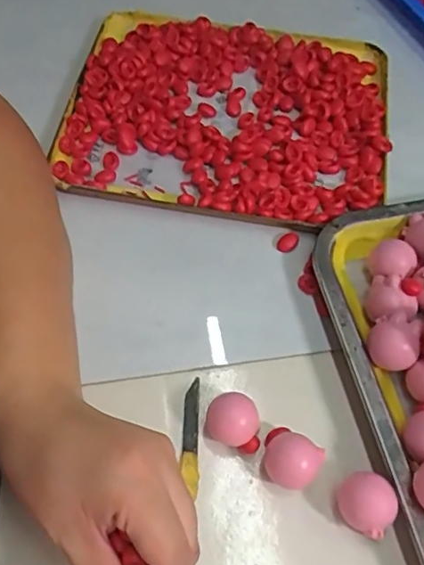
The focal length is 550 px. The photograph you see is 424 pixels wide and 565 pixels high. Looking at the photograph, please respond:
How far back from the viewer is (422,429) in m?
0.301

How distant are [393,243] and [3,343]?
0.245 metres

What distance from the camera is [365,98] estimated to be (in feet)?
1.513

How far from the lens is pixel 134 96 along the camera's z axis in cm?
45.3

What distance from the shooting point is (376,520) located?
0.917 feet

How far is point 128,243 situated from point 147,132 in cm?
10.1

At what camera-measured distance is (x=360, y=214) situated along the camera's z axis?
1.242 ft

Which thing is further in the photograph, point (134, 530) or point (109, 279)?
point (109, 279)

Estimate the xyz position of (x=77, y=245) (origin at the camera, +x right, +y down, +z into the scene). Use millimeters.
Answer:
(-94, -26, 374)

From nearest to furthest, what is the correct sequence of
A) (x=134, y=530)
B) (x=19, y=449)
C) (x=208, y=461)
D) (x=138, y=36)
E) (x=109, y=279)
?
(x=134, y=530) < (x=19, y=449) < (x=208, y=461) < (x=109, y=279) < (x=138, y=36)

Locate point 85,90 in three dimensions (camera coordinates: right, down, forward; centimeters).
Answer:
(-10.4, -15.8, 44.4)

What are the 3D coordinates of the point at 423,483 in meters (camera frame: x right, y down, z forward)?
(0.106, 0.101, 0.280)

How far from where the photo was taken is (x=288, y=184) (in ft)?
1.340

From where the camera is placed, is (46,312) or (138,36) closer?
(46,312)

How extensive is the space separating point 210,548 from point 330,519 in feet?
0.222

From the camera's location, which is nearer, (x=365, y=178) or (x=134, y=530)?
(x=134, y=530)

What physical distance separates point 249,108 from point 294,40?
0.091m

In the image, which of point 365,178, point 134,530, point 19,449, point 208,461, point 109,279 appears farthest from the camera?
point 365,178

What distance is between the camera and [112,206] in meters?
0.395

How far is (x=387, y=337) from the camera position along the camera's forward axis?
1.058 feet

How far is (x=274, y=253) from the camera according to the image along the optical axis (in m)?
0.385

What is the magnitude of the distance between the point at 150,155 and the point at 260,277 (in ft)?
0.450

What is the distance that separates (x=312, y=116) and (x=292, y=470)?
0.276m
